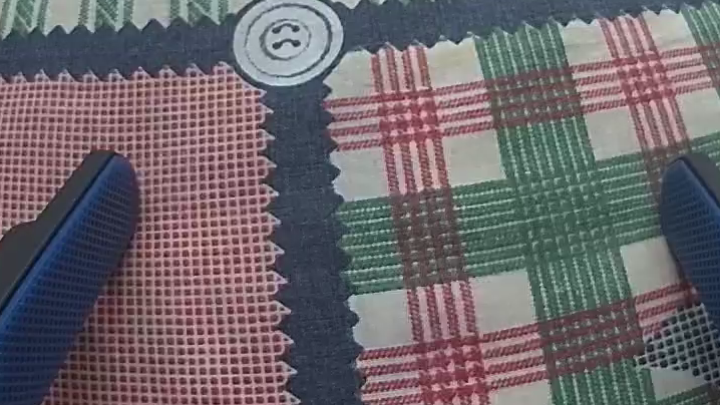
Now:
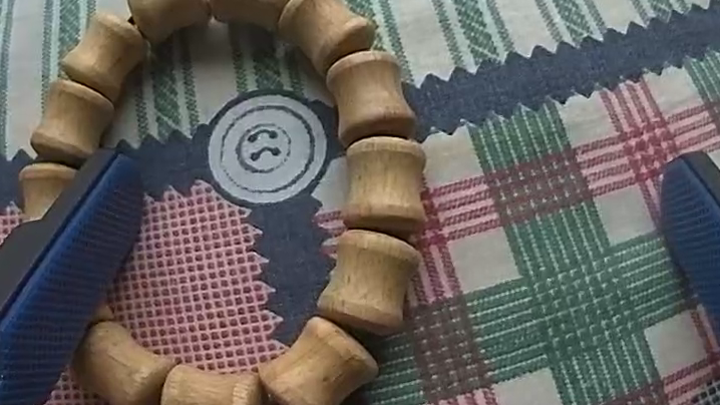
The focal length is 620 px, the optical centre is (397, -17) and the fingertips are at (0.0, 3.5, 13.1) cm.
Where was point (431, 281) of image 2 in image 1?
[421, 172]
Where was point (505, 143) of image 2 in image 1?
[507, 54]
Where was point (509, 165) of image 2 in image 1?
[509, 74]
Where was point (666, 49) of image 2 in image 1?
out of view
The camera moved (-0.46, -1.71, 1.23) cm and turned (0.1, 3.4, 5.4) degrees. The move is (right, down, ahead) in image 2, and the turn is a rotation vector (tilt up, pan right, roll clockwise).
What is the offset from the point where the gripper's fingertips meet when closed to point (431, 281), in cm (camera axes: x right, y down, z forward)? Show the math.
Same point in image 1: (421, 172)
Lens distortion: too large to triangulate
Depth by eye ≈ 10.0 cm
Right of the camera ≈ 0.6 cm
Down from the camera ≈ 5.2 cm
From the fingertips = (right, down, depth) − fingertips = (0.6, 5.2, 10.0) − (0.0, 3.5, 13.1) = (0.6, 1.7, -3.1) cm
Would closing now pinch that exact spot? maybe
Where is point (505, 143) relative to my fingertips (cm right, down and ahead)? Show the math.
Same point in image 1: (507, 54)
Lens distortion: small
With the camera's turn undone = (507, 54) rotated by (-0.1, -3.4, -5.4) degrees = (476, 46)
Shift in y = 46 − 143 = -97 px
Pixels from centre = 46 − (-17) = 63 px
Depth = (focal length × move down − pixels from centre × move ahead) ÷ shift = (620 × (-1.71) − 63 × 1.23) ÷ (-97) = (-1060.2 − 77.49) ÷ (-97) = -1137.69 ÷ (-97) = 11.7 cm
Right of the camera ≈ 2.1 cm
Down from the camera ≈ 3.2 cm
From the fingertips = (right, down, depth) − fingertips = (2.1, 3.2, 11.7) − (0.0, 3.5, 13.1) = (2.1, -0.3, -1.4) cm
Would closing now pinch that exact spot? maybe
